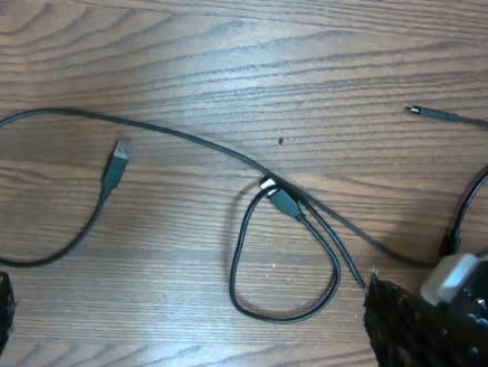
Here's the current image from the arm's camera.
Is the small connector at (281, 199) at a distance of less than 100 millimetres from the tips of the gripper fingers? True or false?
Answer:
False.
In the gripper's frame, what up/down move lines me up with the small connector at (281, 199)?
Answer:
Down 90 millimetres.
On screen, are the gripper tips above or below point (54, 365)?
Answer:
Above.
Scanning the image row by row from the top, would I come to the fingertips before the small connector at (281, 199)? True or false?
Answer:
False.
